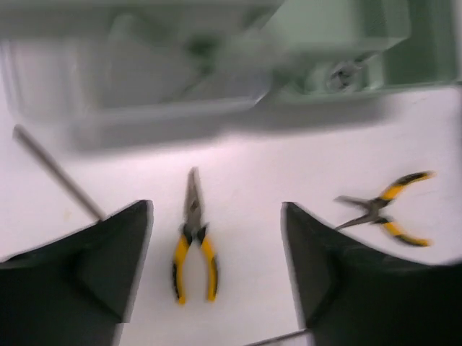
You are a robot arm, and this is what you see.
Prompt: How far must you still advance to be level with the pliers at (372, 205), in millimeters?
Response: ~137 millimeters.

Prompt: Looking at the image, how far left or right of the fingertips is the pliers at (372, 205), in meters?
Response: Right 0.210 meters.

